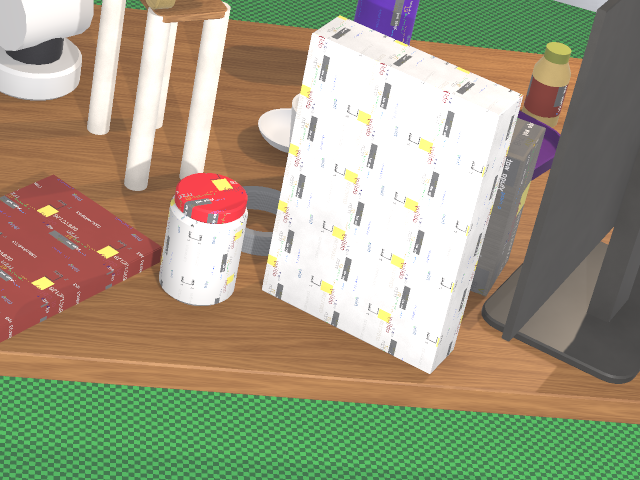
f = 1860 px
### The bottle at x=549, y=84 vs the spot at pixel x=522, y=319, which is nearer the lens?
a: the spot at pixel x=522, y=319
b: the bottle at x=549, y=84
a

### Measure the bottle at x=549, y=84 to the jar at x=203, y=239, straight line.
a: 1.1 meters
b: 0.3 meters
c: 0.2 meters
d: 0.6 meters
d

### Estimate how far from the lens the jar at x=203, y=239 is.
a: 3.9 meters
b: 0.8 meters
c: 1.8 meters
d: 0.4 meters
c

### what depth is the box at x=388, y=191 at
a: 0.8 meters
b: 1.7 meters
b

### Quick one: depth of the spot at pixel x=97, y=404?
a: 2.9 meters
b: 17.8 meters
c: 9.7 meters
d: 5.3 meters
a

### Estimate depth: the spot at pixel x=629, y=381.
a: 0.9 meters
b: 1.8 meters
b

